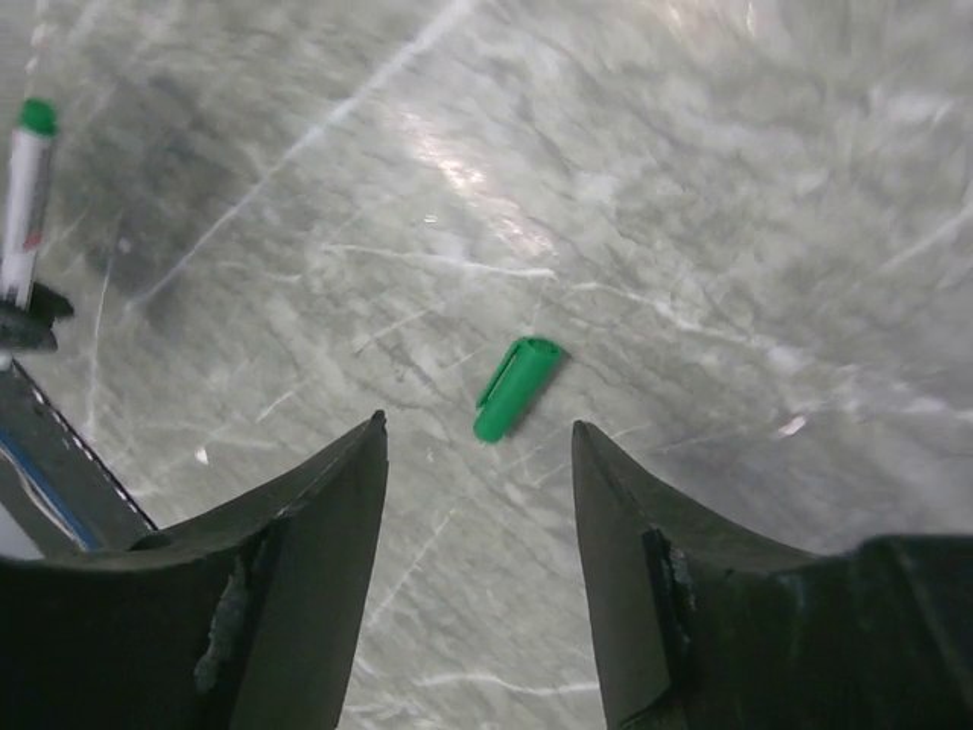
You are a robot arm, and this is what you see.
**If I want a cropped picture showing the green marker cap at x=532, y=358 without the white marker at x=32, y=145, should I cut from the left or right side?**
left

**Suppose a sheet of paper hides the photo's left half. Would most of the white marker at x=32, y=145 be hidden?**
yes

